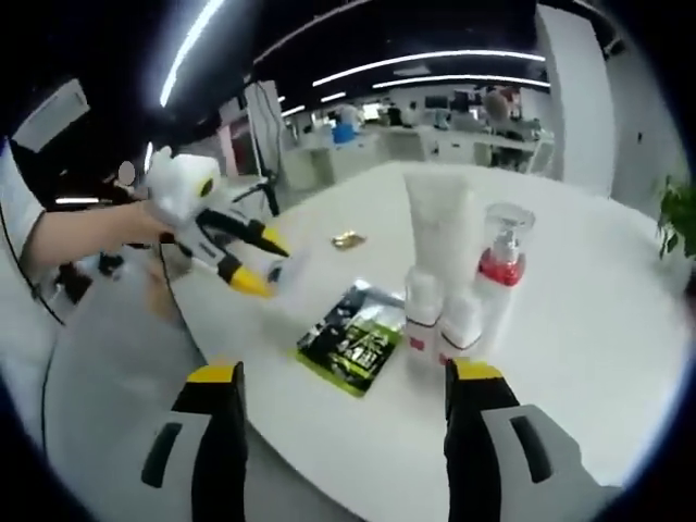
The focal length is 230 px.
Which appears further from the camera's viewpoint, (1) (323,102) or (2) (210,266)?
(1) (323,102)

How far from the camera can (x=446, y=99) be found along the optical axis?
3274mm

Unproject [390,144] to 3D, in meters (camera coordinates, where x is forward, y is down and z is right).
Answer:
(2.011, -1.154, 0.455)

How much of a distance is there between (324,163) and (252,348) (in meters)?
3.317

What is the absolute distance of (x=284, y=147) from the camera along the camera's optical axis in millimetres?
3572

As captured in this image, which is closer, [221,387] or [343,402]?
[221,387]

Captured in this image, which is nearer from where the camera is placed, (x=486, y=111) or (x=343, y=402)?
(x=343, y=402)

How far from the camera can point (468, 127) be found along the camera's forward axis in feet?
10.184

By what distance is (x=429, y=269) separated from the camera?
20.4 cm

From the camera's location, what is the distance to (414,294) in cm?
17.6

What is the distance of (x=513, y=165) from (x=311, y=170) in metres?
3.039

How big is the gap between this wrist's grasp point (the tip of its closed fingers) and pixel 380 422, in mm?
119

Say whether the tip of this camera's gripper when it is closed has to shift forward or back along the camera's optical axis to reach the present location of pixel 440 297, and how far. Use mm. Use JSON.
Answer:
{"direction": "forward", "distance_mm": 38}

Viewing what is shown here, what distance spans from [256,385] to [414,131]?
2094mm

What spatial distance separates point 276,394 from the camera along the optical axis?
23.1 centimetres

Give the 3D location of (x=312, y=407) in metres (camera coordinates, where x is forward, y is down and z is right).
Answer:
(0.212, 0.157, -0.034)

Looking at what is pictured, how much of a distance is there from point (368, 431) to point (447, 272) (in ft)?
0.557

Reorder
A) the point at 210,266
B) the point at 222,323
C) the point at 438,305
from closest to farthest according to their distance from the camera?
1. the point at 438,305
2. the point at 210,266
3. the point at 222,323

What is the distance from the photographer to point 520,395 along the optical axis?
0.516 ft

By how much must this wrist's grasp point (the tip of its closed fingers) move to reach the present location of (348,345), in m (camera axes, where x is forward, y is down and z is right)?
(0.144, 0.047, -0.006)

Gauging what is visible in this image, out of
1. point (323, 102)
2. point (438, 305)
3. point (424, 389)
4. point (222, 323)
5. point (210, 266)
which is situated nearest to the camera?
point (438, 305)

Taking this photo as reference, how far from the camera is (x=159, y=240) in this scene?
23.8cm

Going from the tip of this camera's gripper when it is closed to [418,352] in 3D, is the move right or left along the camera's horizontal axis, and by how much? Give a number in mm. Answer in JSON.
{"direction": "right", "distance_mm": 60}

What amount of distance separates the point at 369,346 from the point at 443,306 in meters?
0.129

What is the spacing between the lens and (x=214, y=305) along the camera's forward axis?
1.320 ft

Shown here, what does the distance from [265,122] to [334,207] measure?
11.939ft

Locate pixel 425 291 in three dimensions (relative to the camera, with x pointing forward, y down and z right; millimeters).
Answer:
(170, 23, 63)
